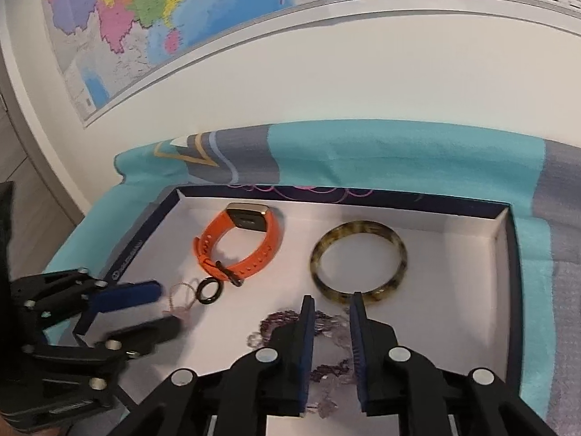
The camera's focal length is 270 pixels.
To fit around the orange watch, the fingers should spread 6.4 cm.
The orange watch lies at roughly 20.3 cm from the camera.
